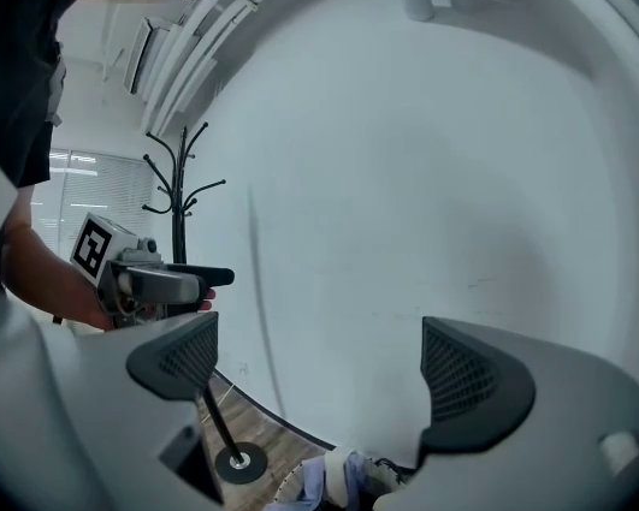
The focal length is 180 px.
Camera-to-surface at [475, 249] range? -> ~397 mm
Camera-to-surface at [205, 119] range? -> ~1373 mm
Camera-to-surface at [366, 132] range? -> ~528 mm
Camera-to-surface at [164, 255] range? -> ~1793 mm
Camera-to-surface at [244, 243] range? -> ~962 mm
